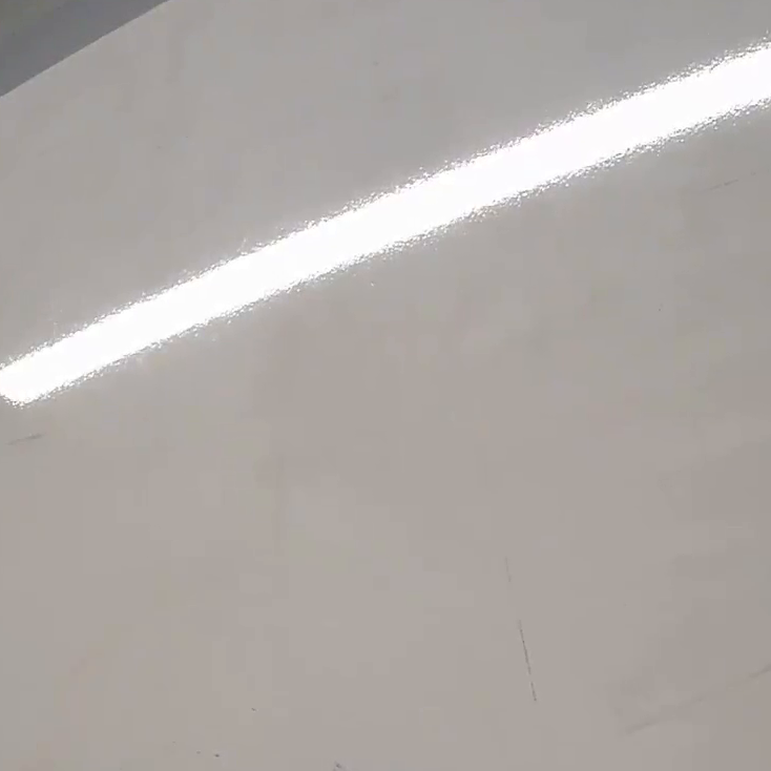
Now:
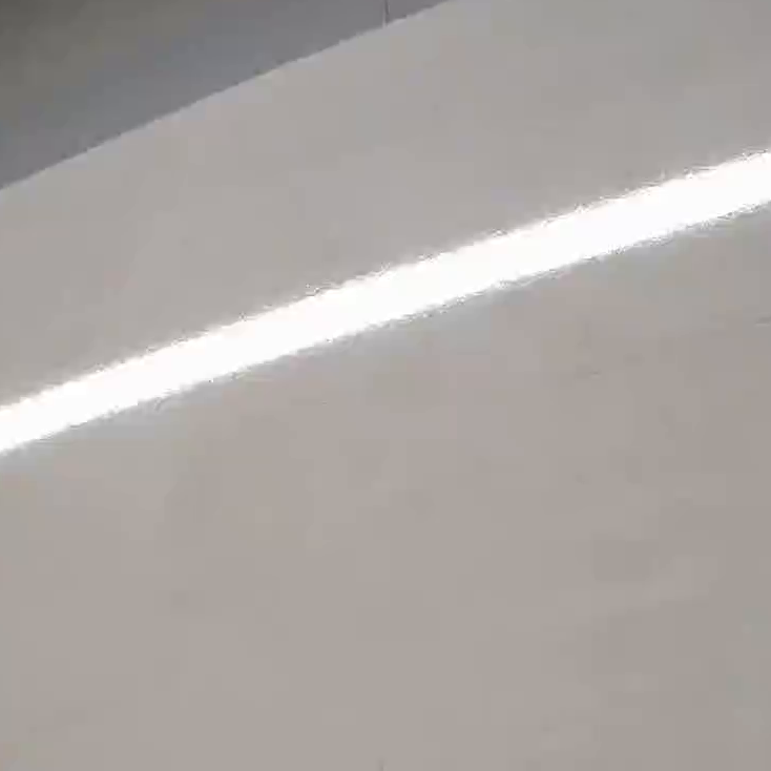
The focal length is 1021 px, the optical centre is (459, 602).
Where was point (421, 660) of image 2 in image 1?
[542, 522]
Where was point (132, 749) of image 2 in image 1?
[236, 641]
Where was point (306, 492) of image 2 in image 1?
[398, 359]
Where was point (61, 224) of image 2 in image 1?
[106, 116]
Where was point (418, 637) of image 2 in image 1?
[536, 498]
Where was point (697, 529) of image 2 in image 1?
out of view
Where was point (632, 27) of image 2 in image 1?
out of view
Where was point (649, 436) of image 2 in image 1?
out of view
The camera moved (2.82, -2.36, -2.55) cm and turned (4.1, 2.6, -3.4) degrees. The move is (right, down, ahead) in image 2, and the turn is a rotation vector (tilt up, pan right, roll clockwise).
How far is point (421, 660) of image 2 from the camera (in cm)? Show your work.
Same point in image 1: (542, 522)
Lens distortion: small
Without the rotation = (542, 522) rotated by (-4.1, -2.6, 3.4) degrees = (498, 599)
Shift in x = 498 − 421 = 77 px
Pixels from centre = 498 − 459 = 39 px
Depth = (focal length × move right − pixels from centre × move ahead) ÷ shift = (1021 × 2.82 − 39 × (-2.55)) ÷ 77 = (2879.22 − (-99.45)) ÷ 77 = 2978.67 ÷ 77 = 38.7 cm
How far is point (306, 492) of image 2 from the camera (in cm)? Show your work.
Same point in image 1: (398, 359)
Lens distortion: small
Without the rotation = (398, 359) rotated by (-4.1, -2.6, 3.4) degrees = (365, 430)
Shift in y = 430 − 492 = -62 px
Pixels from centre = 430 − 602 = -172 px
Depth = (focal length × move down − pixels from centre × move ahead) ÷ shift = (1021 × (-2.36) − (-172) × (-2.55)) ÷ (-62) = (-2409.56 − 438.6) ÷ (-62) = -2848.16 ÷ (-62) = 45.9 cm
